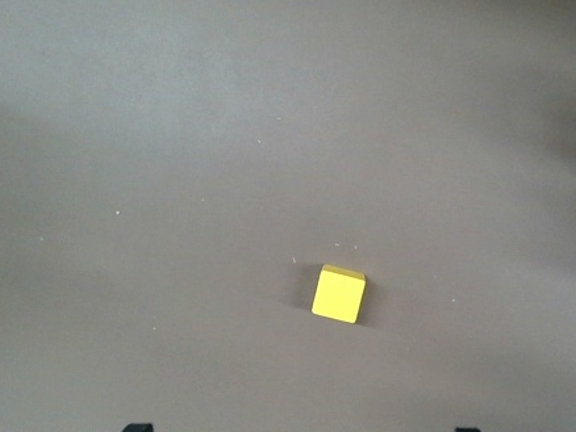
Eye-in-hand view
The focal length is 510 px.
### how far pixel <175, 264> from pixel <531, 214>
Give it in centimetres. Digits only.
42.0

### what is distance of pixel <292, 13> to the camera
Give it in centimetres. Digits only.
58.6

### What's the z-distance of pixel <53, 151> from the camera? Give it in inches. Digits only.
25.2

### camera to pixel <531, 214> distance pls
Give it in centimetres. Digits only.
55.3

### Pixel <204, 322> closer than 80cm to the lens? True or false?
True

